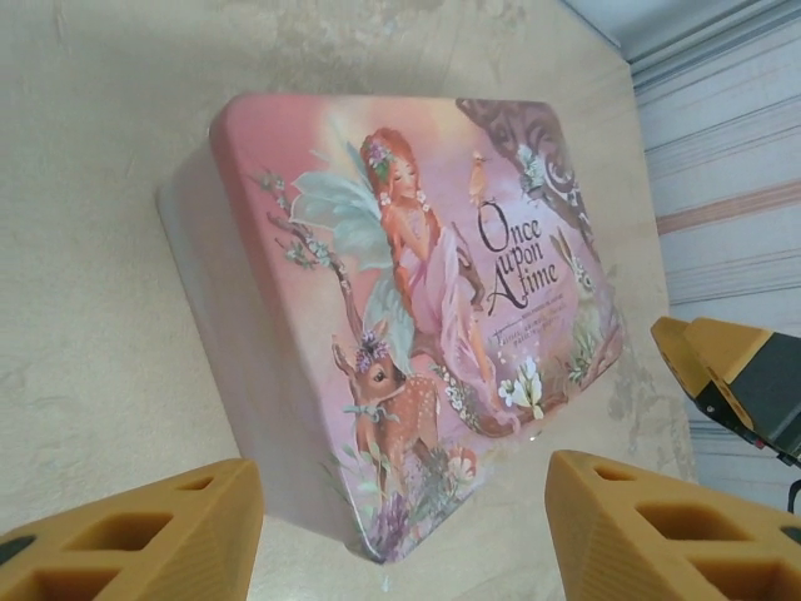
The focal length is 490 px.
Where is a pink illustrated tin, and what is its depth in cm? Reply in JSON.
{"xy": [398, 293], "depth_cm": 20.3}
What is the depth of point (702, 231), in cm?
68.3
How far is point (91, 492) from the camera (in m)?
0.191
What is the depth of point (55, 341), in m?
0.191
